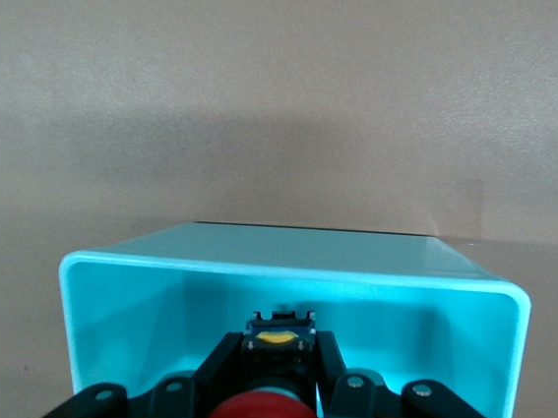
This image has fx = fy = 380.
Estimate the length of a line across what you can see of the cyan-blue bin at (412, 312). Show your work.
True size ~ 14.1 cm
Opposite edges: (62, 296), (525, 340)
Size in pixels = sqrt((525 - 62)**2 + (340 - 296)**2) = 465 px
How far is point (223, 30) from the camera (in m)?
0.17
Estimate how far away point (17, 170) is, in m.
0.19
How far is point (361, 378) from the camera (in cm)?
12.0
